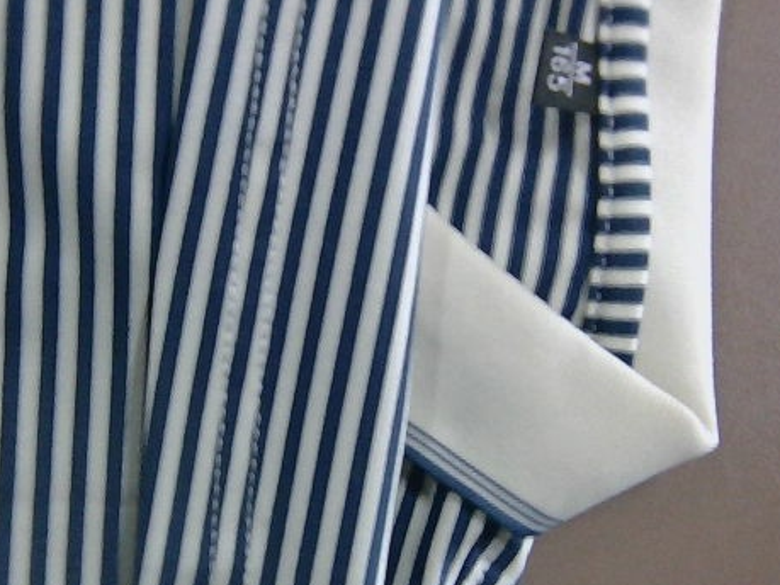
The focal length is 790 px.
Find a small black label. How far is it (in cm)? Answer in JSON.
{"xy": [566, 84], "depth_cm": 15.1}
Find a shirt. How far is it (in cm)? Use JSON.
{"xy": [199, 313], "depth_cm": 13.7}
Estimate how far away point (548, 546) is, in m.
0.164
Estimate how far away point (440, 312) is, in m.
0.149
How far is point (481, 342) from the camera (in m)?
0.149
